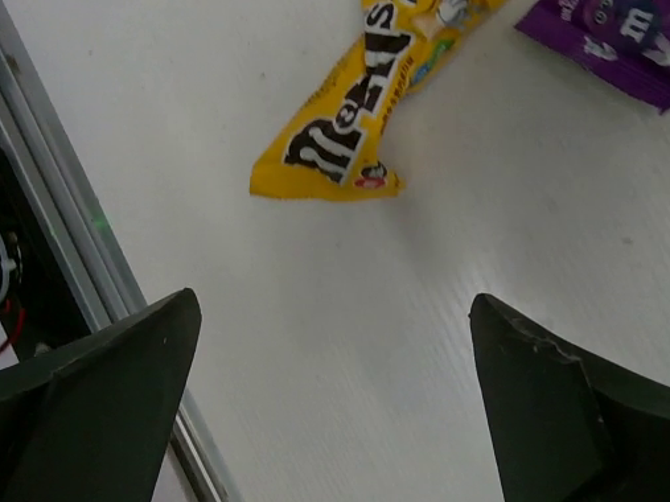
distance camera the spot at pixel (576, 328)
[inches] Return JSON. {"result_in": 8.0}
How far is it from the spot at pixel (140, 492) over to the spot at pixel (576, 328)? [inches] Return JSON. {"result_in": 6.6}
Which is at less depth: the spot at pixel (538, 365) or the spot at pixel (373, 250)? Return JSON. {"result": "spot at pixel (538, 365)"}
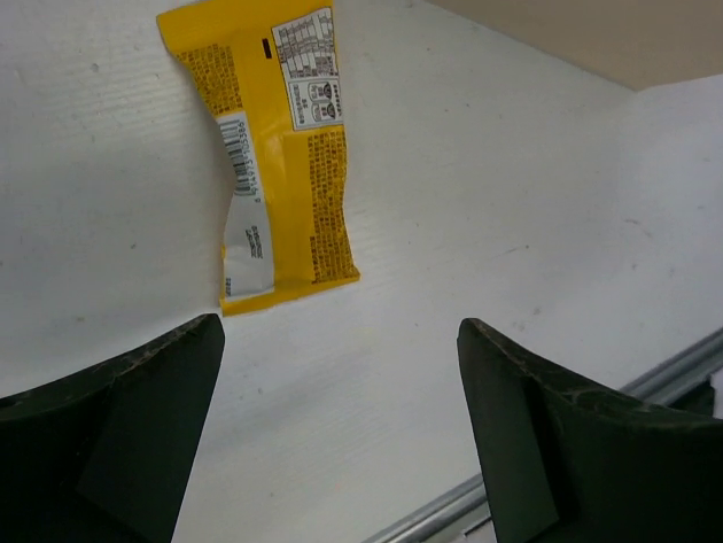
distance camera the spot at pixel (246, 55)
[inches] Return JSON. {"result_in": 6.6}
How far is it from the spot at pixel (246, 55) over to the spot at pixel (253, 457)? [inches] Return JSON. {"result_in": 7.6}
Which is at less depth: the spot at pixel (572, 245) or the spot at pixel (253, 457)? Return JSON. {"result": "spot at pixel (253, 457)"}
